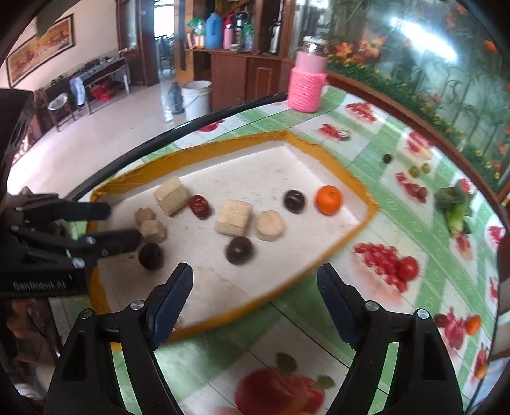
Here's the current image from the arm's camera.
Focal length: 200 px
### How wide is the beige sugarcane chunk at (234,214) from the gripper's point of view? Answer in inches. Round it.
roughly 1 inch

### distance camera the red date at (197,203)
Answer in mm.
About 205 millimetres from the camera.

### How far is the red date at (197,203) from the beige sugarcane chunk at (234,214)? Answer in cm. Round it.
~5 centimetres

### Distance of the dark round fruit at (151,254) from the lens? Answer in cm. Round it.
About 16 centimetres.

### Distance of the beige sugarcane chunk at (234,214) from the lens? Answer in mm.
It's about 184 millimetres away.

